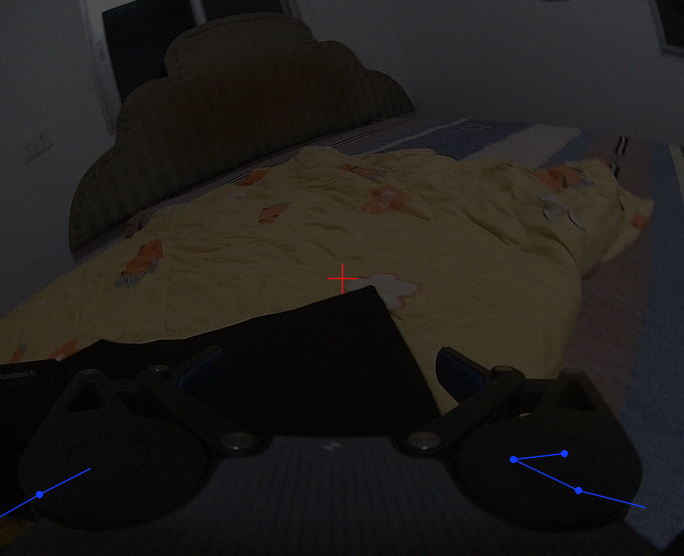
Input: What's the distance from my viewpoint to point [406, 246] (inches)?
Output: 14.0
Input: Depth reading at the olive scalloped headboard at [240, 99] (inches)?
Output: 51.7
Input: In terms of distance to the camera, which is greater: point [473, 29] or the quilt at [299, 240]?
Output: point [473, 29]
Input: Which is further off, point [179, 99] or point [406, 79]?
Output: point [406, 79]
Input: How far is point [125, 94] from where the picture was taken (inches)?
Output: 42.3
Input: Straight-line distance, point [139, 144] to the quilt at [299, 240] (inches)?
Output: 47.0
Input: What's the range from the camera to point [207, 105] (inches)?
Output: 48.8
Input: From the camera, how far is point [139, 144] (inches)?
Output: 44.3
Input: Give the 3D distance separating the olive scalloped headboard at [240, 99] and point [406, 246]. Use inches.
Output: 53.5
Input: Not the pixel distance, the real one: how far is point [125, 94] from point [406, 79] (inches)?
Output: 69.5
